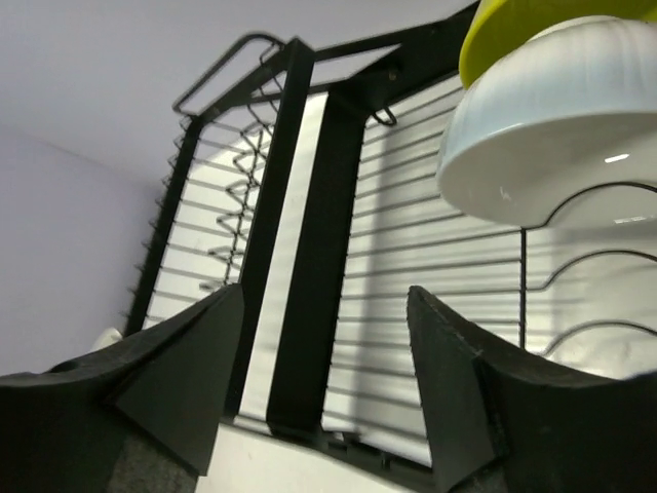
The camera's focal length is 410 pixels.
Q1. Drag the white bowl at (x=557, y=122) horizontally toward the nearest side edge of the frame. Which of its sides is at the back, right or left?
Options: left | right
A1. left

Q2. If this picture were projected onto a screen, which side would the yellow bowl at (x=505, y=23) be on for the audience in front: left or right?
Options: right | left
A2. right

